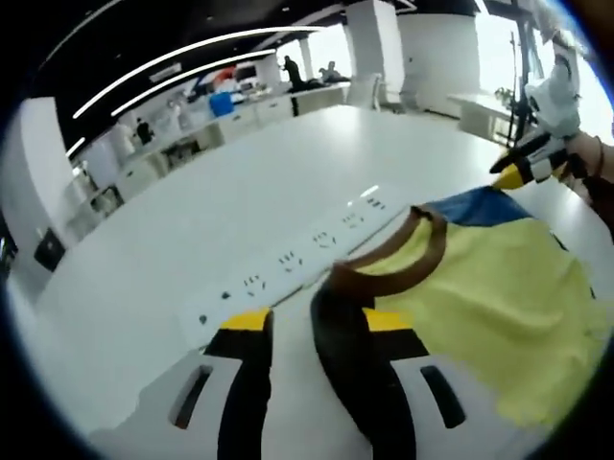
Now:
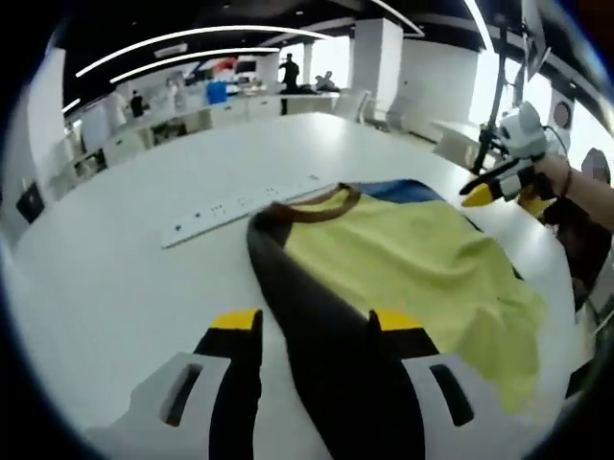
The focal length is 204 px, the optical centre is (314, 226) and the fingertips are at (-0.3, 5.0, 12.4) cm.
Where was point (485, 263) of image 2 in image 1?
[573, 292]
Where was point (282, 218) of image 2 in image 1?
[357, 294]
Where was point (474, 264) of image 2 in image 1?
[565, 297]
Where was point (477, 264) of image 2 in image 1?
[567, 296]
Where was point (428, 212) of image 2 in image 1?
[519, 235]
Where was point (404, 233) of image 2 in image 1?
[500, 275]
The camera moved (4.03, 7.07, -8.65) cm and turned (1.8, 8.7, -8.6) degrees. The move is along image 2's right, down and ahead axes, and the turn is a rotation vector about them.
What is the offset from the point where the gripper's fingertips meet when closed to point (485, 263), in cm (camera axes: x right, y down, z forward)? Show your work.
Match in image 1: (573, 292)
Lens distortion: too large to triangulate
Depth: about 18.5 cm
Right of the camera: about 21.5 cm
Down from the camera: about 4.6 cm
Offset = (right, down, depth) - fingertips = (21.5, 4.6, 18.5) - (-0.3, 5.0, 12.4) = (21.8, -0.4, 6.1) cm
Between the fingers? no
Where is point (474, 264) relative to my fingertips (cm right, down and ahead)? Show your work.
Match in image 1: (565, 297)
Lens distortion: too large to triangulate
Depth: about 18.7 cm
Right of the camera: about 19.3 cm
Down from the camera: about 4.6 cm
Offset = (right, down, depth) - fingertips = (19.3, 4.6, 18.7) - (-0.3, 5.0, 12.4) = (19.6, -0.4, 6.3) cm
Between the fingers? no
